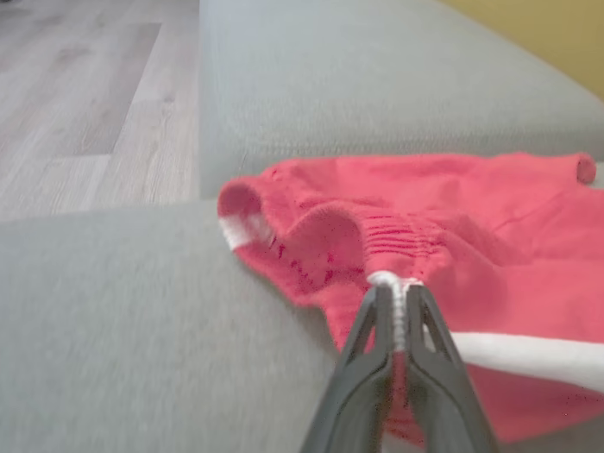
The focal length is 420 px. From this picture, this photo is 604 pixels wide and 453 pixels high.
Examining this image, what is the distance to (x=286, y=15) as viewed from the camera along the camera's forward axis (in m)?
0.75

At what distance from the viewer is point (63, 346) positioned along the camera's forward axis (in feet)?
0.69

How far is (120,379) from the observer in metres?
0.19

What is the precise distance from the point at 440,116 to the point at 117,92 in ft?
4.05

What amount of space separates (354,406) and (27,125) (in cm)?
142.8

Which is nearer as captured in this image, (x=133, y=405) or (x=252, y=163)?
(x=133, y=405)

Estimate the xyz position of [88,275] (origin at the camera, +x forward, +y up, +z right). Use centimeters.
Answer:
(25.3, -2.7, -11.3)

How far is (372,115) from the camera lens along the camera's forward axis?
476mm

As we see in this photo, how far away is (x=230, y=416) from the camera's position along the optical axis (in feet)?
0.56

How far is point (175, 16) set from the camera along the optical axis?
2216mm

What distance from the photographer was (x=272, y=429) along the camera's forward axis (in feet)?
0.53

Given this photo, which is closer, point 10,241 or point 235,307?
point 235,307

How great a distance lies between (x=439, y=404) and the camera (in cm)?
6.8

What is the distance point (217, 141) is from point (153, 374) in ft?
1.17

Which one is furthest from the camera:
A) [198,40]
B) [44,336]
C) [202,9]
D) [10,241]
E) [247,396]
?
[198,40]

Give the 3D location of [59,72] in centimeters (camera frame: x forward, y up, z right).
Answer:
(158.5, 49.6, -77.5)

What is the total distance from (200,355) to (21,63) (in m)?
1.82

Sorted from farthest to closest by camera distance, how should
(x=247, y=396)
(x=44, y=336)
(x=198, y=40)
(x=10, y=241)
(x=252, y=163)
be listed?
(x=198, y=40) > (x=252, y=163) > (x=10, y=241) > (x=44, y=336) > (x=247, y=396)

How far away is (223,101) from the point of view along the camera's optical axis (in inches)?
21.25

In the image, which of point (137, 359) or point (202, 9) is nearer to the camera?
point (137, 359)

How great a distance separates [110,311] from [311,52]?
47.2cm

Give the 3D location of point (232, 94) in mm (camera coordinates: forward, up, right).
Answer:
(539, 155, -78)
